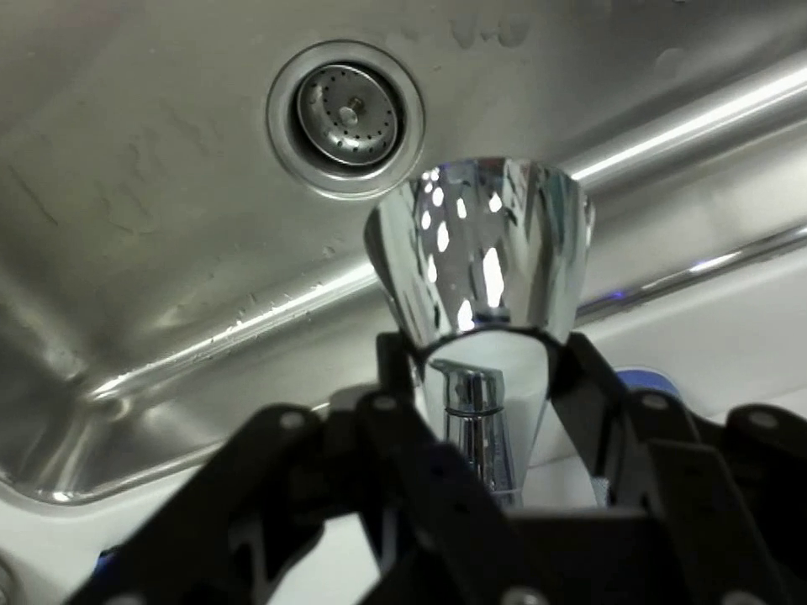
Prompt: I need the width of the drain at (345, 102). Use cm.
Response: 11.2 cm

